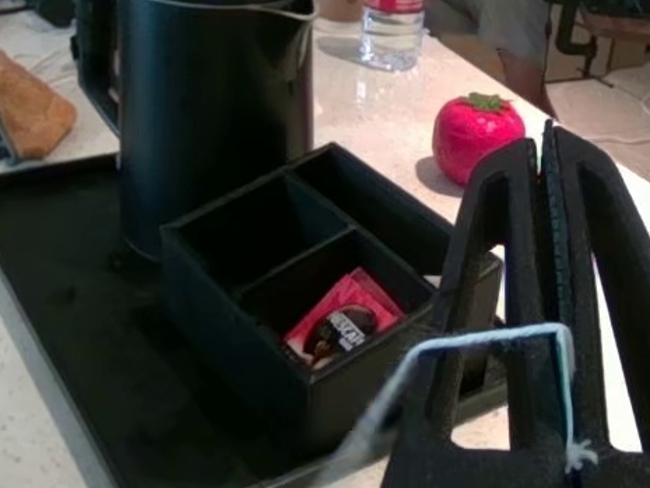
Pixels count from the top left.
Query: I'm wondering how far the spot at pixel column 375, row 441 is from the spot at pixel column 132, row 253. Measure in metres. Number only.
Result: 0.235
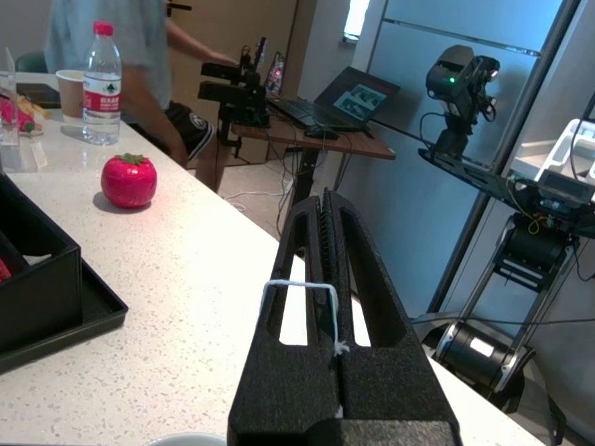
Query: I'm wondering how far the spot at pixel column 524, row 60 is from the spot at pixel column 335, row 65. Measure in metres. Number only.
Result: 2.359
